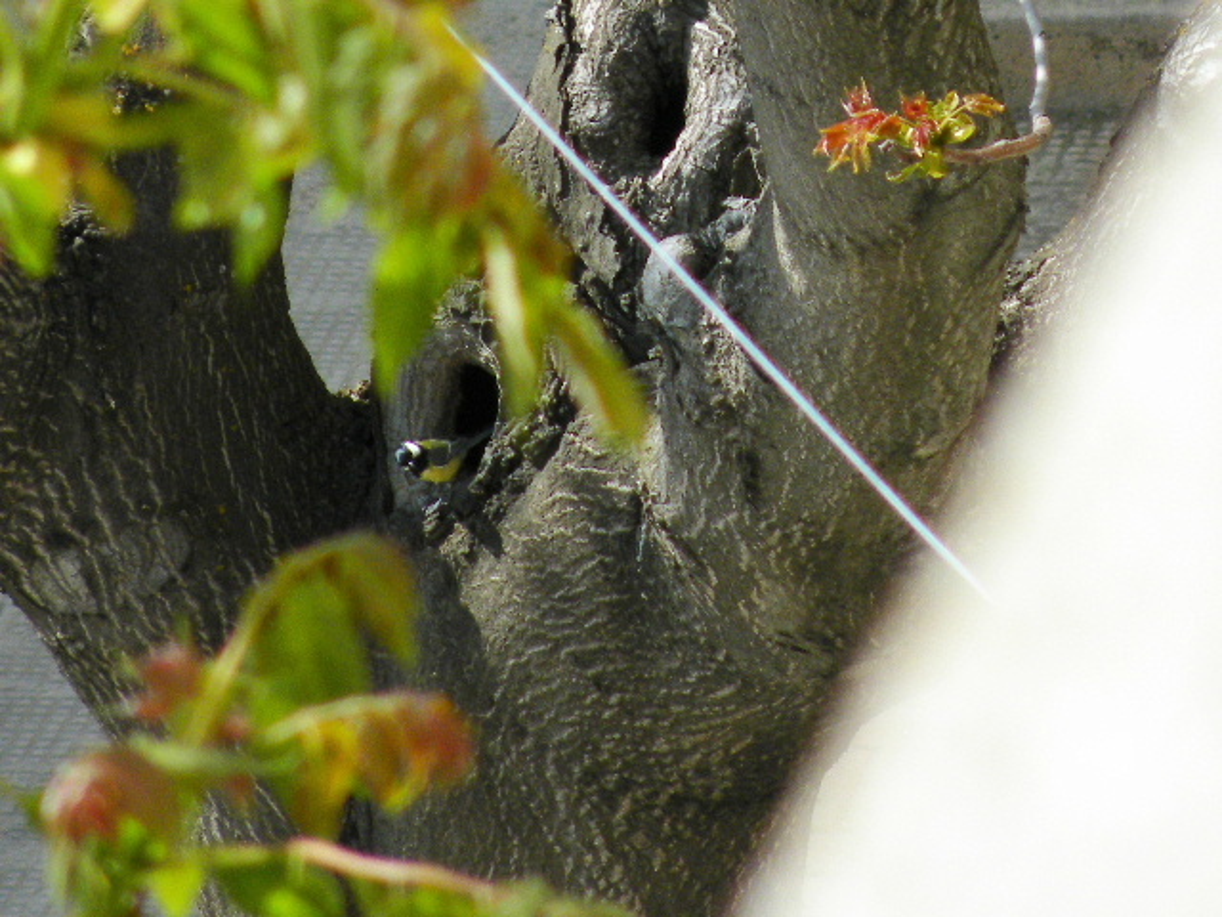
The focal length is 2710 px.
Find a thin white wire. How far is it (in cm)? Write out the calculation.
Location: (732, 327)
Edge pixels: (451, 29), (984, 597)
Span in pixels = √((984 - 451)² + (597 - 29)²) = 779 px
Actual span ≈ 61.8 cm
Depth = focal length · actual span / span in pixels = 2710 · 61.8 / 779 = 215.0 cm
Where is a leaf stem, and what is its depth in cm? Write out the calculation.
Location: (386, 868)
Edge pixels: (285, 847), (501, 893)
Span in pixels = √((501 - 285)² + (893 - 847)²) = 221 px
Actual span ≈ 9.6 cm
Depth = focal length · actual span / span in pixels = 2710 · 9.6 / 221 = 117.7 cm
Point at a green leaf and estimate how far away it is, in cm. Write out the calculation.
Location: (329, 621)
Edge pixels: (258, 717), (396, 547)
Span in pixels = √((396 - 258)² + (717 - 547)²) = 219 px
Actual span ≈ 9.9 cm
Depth = focal length · actual span / span in pixels = 2710 · 9.9 / 219 = 122.5 cm
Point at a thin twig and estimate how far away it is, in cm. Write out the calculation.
Location: (1003, 146)
Edge pixels: (948, 161), (1051, 132)
Span in pixels = √((1051 - 948)² + (161 - 132)²) = 107 px
Actual span ≈ 7.4 cm
Depth = focal length · actual span / span in pixels = 2710 · 7.4 / 107 = 187.4 cm
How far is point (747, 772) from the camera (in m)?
2.79
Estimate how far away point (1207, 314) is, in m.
2.22
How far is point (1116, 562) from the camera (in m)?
2.36
